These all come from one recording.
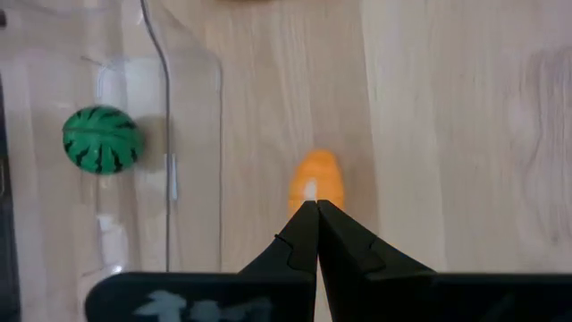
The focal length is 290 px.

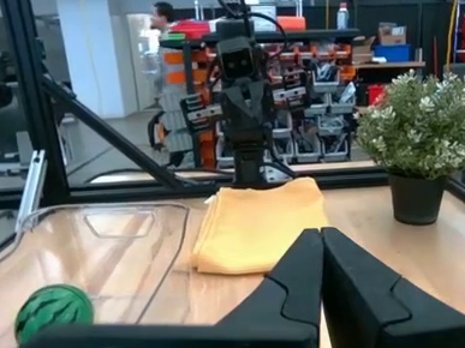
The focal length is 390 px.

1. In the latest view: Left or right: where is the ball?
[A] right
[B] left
[B]
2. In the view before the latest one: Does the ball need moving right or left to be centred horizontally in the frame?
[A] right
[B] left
[A]
